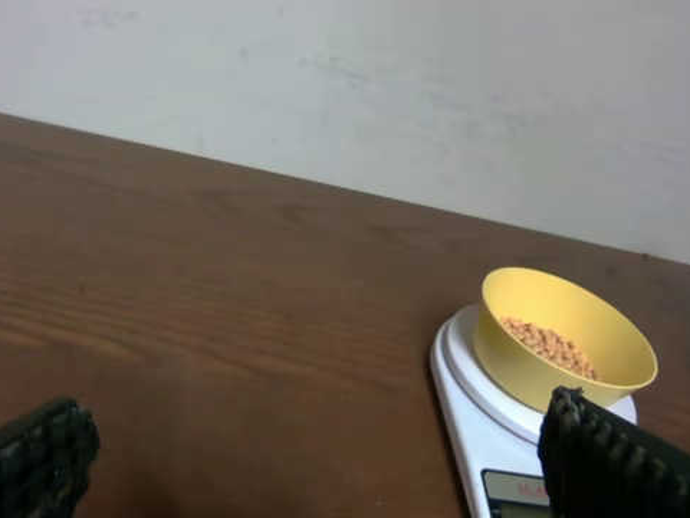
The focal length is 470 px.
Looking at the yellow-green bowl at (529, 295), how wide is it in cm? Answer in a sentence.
The span of the yellow-green bowl at (529, 295) from edge to edge is 11.1 cm.
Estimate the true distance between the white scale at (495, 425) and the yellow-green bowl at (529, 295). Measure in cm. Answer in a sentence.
The distance from the white scale at (495, 425) to the yellow-green bowl at (529, 295) is 11.7 cm.
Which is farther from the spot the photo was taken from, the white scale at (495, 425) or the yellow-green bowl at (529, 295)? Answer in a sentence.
Of the white scale at (495, 425) and the yellow-green bowl at (529, 295), the camera is farther from the yellow-green bowl.
